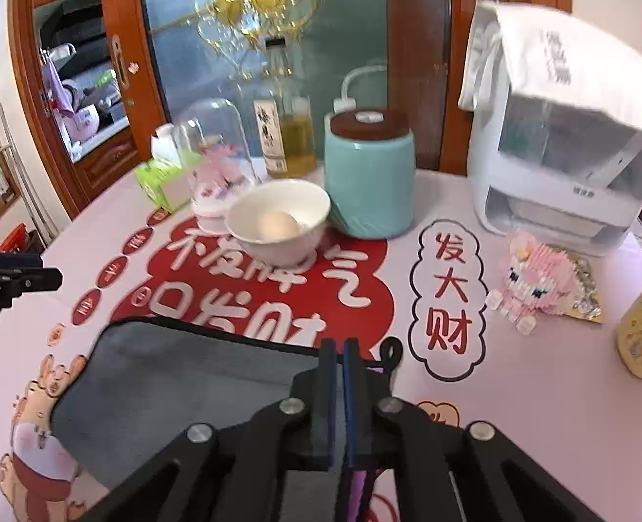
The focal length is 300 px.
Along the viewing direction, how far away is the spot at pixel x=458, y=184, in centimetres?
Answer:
The camera is 43.8 centimetres from the spot at pixel x=458, y=184.
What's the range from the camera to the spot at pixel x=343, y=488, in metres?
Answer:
Somewhere near 0.157 metres.
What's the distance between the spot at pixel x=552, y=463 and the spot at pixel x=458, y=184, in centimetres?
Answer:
Just about 41.7 centimetres.
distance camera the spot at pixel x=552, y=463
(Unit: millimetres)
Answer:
145 millimetres or so.
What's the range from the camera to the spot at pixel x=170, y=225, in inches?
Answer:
16.8 inches or so.
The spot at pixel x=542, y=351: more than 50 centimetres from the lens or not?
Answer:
no
